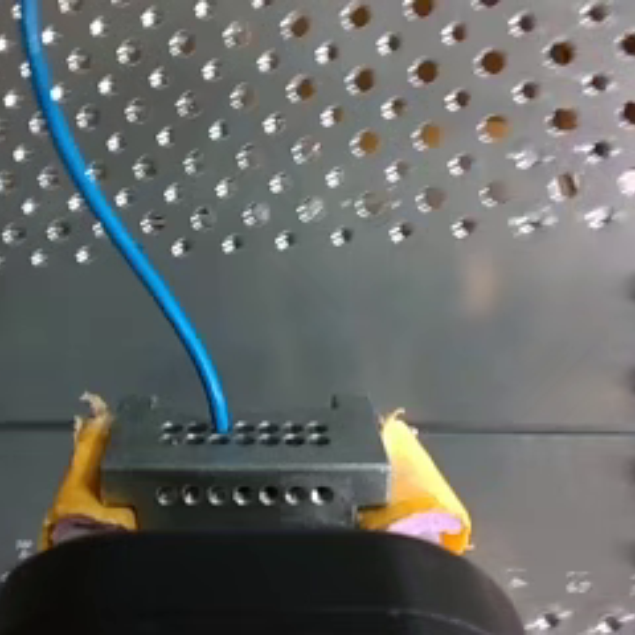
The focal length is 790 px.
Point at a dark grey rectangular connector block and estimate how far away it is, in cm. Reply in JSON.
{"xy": [287, 472], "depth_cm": 10.8}
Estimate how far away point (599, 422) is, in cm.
26.0
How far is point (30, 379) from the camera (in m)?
0.324
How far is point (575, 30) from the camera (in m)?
0.238
